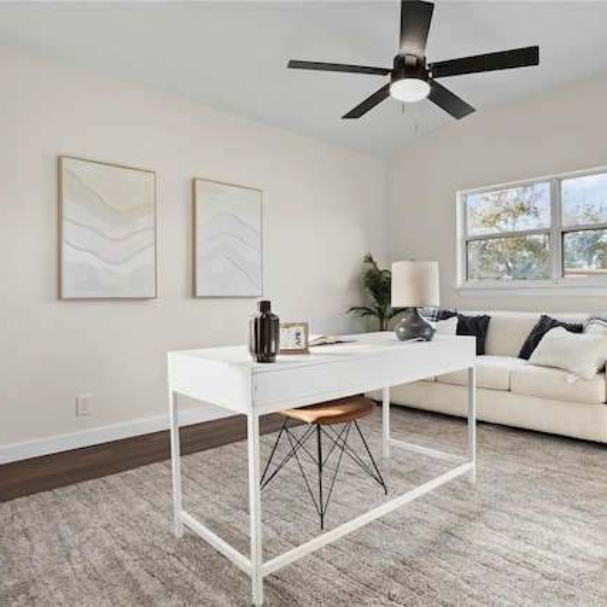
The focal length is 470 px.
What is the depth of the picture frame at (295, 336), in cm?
186.1
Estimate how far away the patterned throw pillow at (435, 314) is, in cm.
445.3
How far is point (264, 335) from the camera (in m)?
1.649
